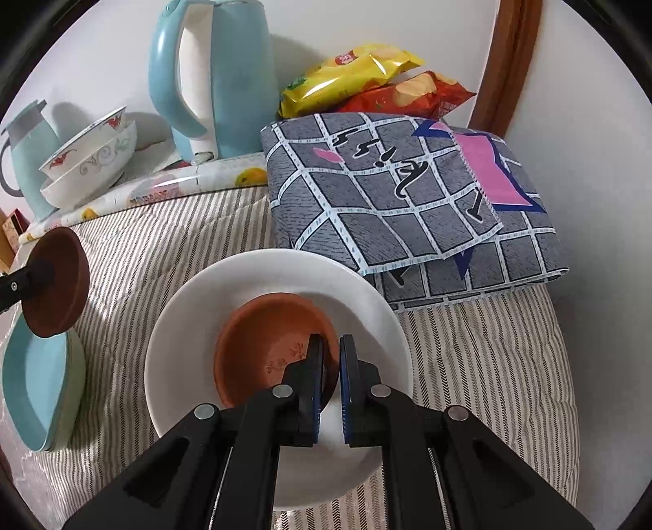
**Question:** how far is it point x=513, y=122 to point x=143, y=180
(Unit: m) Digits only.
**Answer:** 0.572

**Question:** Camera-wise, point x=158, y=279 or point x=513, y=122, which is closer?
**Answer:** point x=158, y=279

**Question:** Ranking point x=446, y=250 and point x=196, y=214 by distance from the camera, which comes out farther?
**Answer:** point x=196, y=214

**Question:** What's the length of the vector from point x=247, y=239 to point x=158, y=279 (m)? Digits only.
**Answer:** 0.090

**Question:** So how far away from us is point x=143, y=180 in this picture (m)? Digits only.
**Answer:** 0.213

